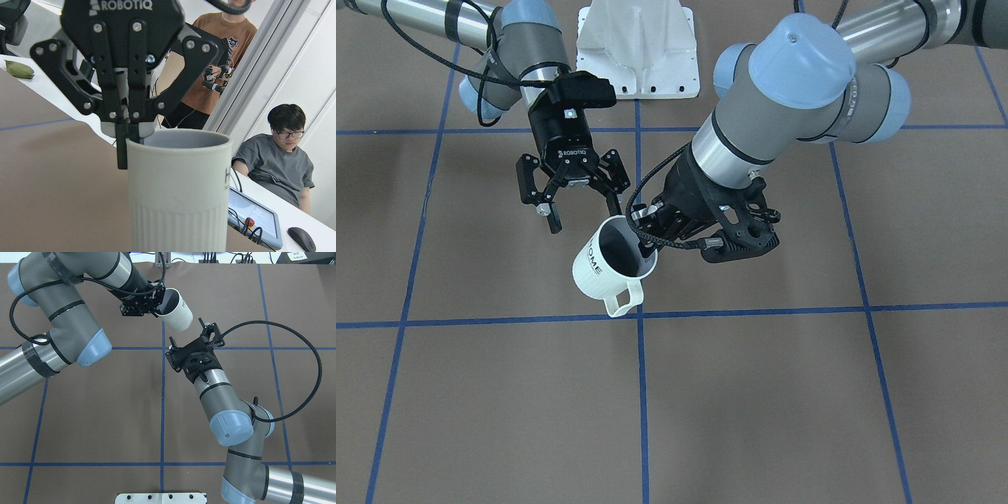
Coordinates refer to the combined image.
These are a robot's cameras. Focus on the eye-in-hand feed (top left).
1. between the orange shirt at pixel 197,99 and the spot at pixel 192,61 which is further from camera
orange shirt at pixel 197,99
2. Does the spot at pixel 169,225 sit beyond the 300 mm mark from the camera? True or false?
false
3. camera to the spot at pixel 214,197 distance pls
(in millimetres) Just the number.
153
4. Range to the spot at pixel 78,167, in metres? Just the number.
0.549
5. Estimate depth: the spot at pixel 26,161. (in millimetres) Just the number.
492
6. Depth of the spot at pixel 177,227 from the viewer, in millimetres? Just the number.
148
